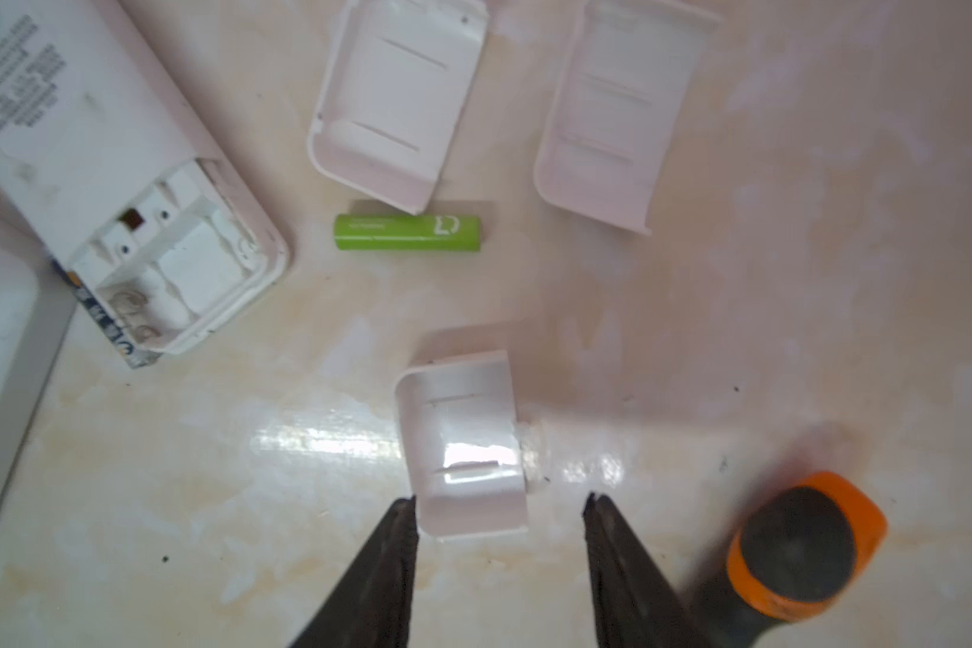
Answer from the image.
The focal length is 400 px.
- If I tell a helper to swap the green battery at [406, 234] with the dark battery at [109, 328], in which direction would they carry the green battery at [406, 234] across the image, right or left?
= left
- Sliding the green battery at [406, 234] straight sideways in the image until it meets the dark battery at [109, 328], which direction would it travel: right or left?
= left
